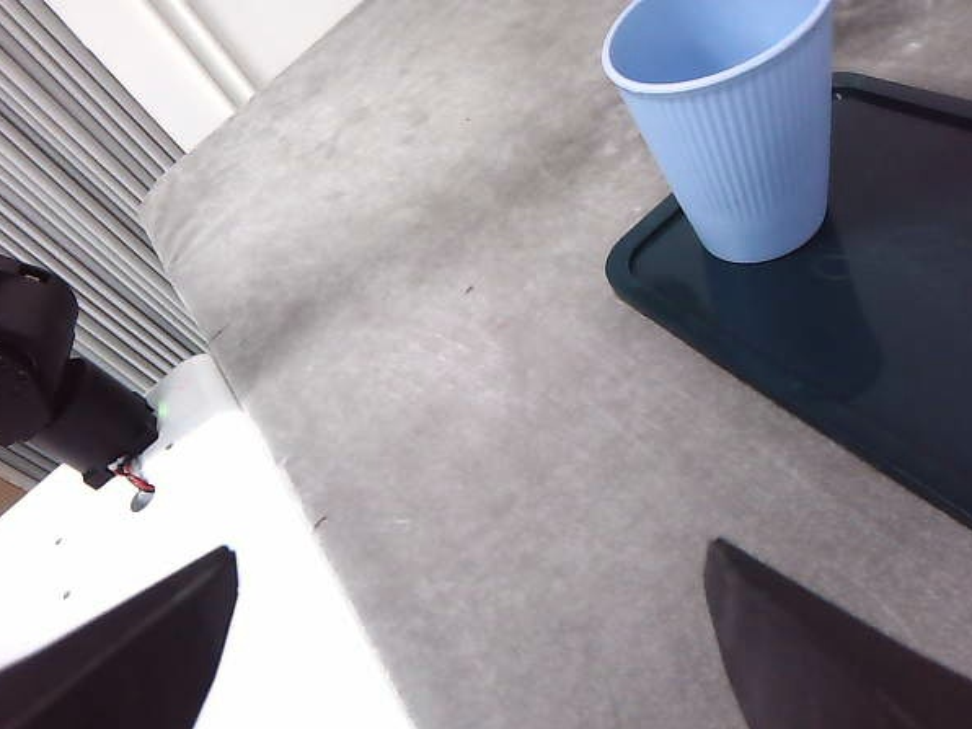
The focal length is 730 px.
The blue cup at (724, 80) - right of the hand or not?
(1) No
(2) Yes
(2)
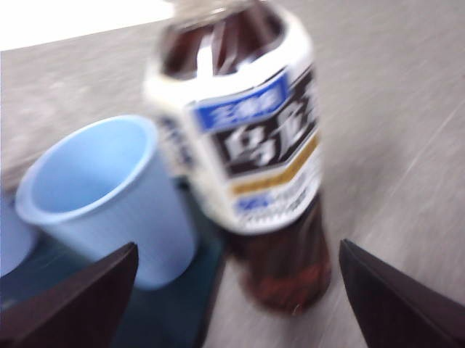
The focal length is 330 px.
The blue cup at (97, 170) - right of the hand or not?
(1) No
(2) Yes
(1)
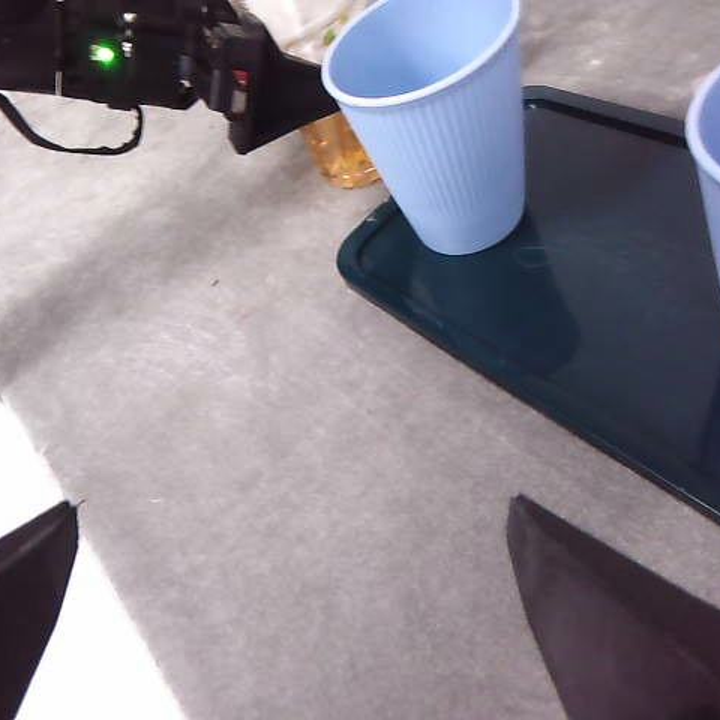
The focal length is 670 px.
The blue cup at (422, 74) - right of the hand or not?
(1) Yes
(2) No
(1)
